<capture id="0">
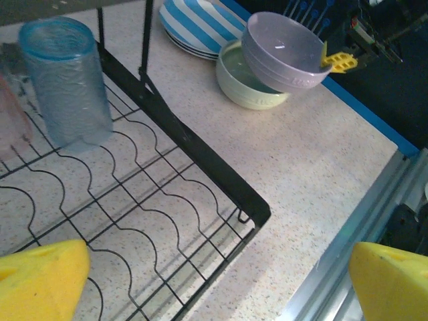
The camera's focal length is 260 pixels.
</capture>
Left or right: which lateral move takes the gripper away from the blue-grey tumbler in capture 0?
right
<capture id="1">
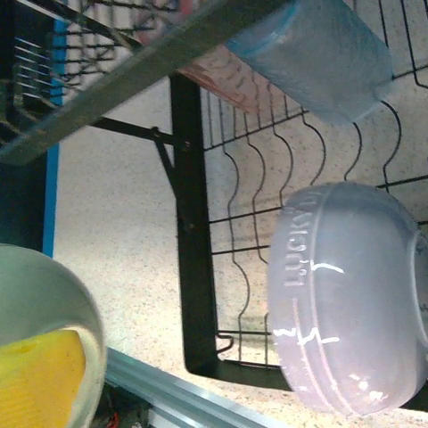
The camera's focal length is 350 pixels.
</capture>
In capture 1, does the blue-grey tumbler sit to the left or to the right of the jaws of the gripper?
right
